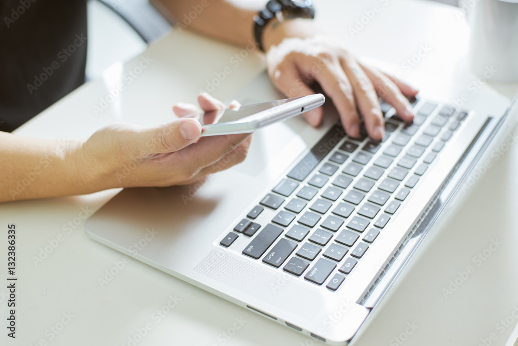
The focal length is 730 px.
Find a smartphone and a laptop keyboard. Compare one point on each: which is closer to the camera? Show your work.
Smartphone: pixel (260, 114), depth ≈ 56.0 cm
Laptop keyboard: pixel (344, 195), depth ≈ 66.2 cm
Depths: 56.0 < 66.2
Closer: smartphone
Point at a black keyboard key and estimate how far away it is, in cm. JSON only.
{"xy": [317, 153], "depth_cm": 72.2}
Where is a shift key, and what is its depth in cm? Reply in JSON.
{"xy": [262, 241], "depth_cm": 61.7}
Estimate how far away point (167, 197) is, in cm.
68.1
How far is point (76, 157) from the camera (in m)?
0.677
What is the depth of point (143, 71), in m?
0.866
